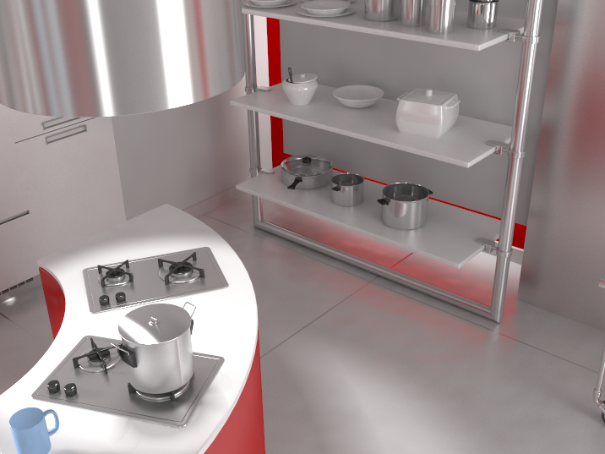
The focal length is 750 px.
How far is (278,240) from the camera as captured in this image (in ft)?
15.2

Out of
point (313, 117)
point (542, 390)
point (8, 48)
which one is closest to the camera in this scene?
point (8, 48)

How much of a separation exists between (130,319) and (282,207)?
3.13 meters

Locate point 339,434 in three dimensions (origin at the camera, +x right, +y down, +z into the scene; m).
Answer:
(0.15, 0.86, 3.10)

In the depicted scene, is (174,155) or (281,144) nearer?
(174,155)

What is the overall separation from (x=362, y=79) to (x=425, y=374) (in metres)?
1.71

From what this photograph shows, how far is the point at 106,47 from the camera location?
1.60 metres

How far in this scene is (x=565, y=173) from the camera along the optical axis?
140 inches

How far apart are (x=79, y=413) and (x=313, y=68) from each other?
2941 mm

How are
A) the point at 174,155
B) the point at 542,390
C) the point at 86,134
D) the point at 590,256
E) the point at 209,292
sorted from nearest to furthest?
the point at 209,292, the point at 542,390, the point at 590,256, the point at 86,134, the point at 174,155

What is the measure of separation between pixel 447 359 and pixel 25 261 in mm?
2285

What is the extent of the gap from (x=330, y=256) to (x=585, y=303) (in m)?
1.42

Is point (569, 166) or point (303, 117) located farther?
point (303, 117)

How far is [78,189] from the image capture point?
4.17 metres

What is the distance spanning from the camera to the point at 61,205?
4112mm

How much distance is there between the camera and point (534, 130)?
3.66m

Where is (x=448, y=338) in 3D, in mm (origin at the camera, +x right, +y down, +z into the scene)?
(715, 548, 3691)

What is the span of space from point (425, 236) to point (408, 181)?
59 centimetres

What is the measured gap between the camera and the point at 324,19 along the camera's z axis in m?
3.54

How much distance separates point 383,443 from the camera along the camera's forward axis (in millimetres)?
3055

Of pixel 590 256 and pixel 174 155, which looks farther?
pixel 174 155

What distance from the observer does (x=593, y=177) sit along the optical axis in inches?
137

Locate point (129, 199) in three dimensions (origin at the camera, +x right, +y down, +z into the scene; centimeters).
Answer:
(-104, -17, 448)
